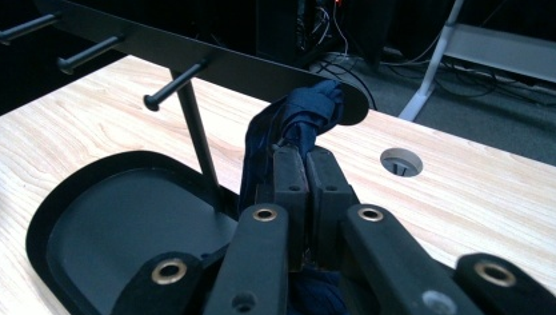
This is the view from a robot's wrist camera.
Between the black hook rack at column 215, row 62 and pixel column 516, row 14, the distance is 1.673 metres.
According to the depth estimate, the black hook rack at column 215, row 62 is 0.156 metres from the camera.
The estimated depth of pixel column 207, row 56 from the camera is 0.157 metres.
